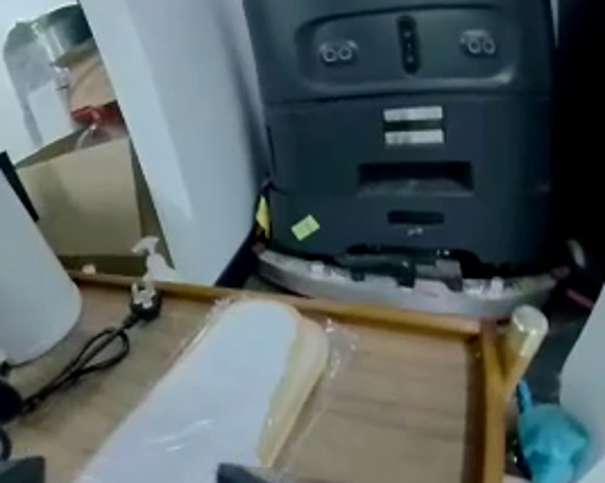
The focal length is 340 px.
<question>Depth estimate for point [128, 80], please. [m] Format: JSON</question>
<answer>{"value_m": 0.534}</answer>
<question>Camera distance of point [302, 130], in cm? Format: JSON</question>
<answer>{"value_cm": 65.0}</answer>
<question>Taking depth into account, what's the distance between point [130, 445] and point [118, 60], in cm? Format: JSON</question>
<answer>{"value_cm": 60.5}</answer>
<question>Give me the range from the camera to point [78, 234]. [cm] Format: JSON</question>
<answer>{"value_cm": 68.0}</answer>
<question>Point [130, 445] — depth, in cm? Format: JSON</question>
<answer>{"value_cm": 16.5}</answer>
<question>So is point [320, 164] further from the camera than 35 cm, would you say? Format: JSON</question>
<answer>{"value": true}</answer>
